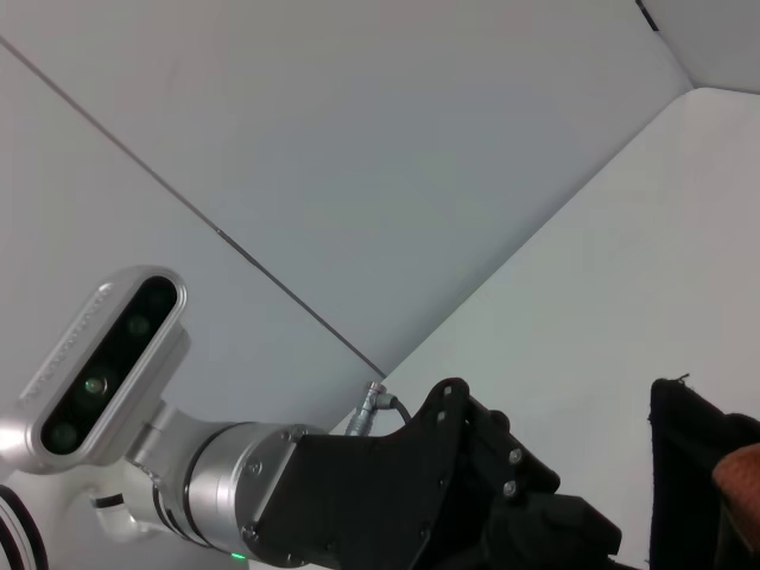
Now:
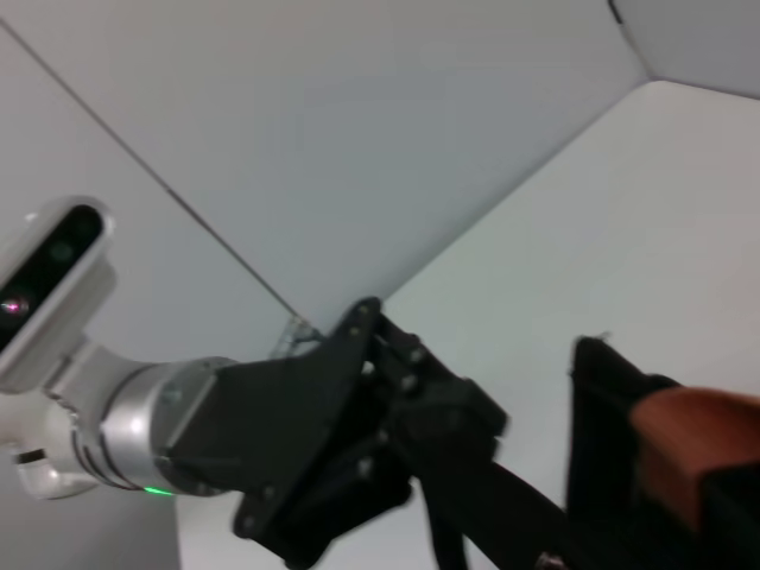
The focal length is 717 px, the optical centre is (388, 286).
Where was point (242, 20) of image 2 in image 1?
[283, 66]
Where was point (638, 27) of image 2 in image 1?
[676, 36]
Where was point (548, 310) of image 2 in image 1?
[606, 331]
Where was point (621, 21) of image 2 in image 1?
[657, 29]
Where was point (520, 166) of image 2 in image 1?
[565, 183]
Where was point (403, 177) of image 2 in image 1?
[448, 203]
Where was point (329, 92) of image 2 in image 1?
[370, 127]
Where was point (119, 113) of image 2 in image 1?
[171, 165]
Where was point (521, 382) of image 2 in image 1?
[585, 408]
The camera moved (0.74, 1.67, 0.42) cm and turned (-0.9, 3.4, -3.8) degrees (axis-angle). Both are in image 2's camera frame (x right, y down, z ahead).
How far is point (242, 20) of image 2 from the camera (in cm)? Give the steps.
Same point in image 1: (283, 66)
Lens distortion: small
Without the rotation = (283, 66) rotated by (0.9, -3.4, 3.8) degrees = (254, 43)
Shift in y = 43 - 20 = 23 px
Pixels from centre = 43 - 286 = -243 px
Depth = (focal length · move down - pixels from centre · move ahead) / shift = (717 · 1.67 - (-243) · 0.42) / 23 = (1197.39 - (-102.06)) / 23 = 1299.45 / 23 = 56.5 cm
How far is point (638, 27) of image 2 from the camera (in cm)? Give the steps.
Same point in image 1: (676, 36)
Lens distortion: small
Without the rotation = (676, 36) rotated by (0.9, -3.4, 3.8) degrees = (645, 47)
Shift in y = 47 - 27 = 20 px
Pixels from centre = 47 - 286 = -239 px
Depth = (focal length · move down - pixels from centre · move ahead) / shift = (717 · 1.67 - (-239) · 0.42) / 20 = (1197.39 - (-100.38)) / 20 = 1297.77 / 20 = 64.9 cm
